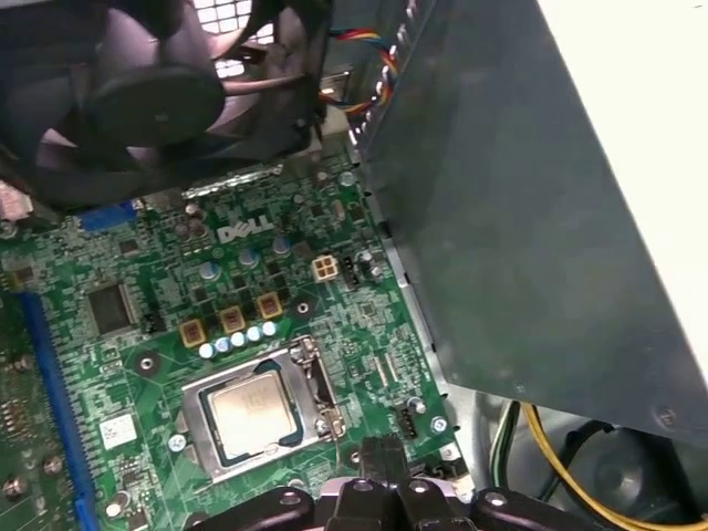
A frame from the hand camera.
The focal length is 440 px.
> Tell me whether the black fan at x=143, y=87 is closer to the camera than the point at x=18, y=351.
yes
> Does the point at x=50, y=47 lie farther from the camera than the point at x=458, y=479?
no
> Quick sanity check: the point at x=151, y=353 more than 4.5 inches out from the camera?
yes
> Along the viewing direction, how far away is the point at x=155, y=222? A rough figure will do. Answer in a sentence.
The point at x=155, y=222 sits about 8 inches away.
